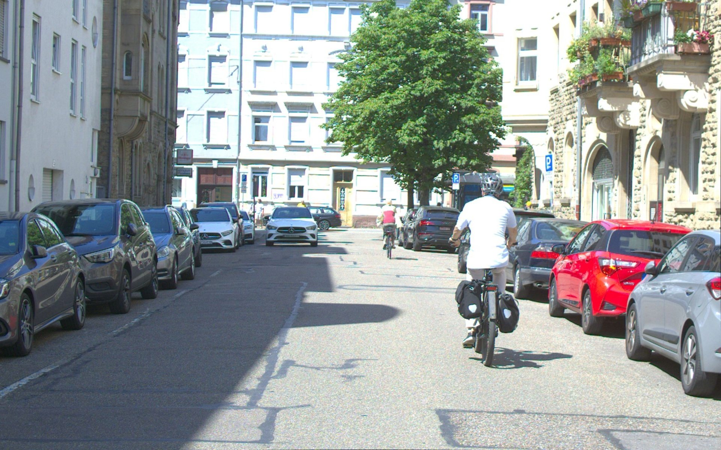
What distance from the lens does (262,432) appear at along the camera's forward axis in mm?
8659

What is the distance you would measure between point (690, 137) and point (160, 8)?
2669 centimetres

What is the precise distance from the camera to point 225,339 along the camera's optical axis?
14.4m

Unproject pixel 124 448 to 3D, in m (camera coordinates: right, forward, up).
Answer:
(-1.45, 7.97, -1.41)

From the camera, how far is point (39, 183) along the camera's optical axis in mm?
32437

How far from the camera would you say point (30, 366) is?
12.1 meters

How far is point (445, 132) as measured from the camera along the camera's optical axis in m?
54.7

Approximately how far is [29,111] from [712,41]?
15883 mm

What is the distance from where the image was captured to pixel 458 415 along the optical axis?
30.9 ft

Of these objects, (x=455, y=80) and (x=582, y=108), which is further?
(x=455, y=80)

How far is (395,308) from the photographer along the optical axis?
18834mm

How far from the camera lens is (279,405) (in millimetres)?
9835

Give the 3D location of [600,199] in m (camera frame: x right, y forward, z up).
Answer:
(7.03, 37.33, 0.60)

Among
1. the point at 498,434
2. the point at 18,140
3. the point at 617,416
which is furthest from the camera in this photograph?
the point at 18,140

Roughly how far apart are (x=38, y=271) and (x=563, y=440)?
256 inches

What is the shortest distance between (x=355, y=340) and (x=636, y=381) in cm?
366

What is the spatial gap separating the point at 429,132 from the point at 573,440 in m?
45.4

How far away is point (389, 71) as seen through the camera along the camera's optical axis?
5466 centimetres

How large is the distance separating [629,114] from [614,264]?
52.0ft

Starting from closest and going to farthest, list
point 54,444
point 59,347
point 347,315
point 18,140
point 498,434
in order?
point 54,444 < point 498,434 < point 59,347 < point 347,315 < point 18,140

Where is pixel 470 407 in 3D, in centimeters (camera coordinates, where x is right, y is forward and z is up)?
(87, 999, -144)

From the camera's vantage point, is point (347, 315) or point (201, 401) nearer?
point (201, 401)

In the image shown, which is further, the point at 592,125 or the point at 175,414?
the point at 592,125
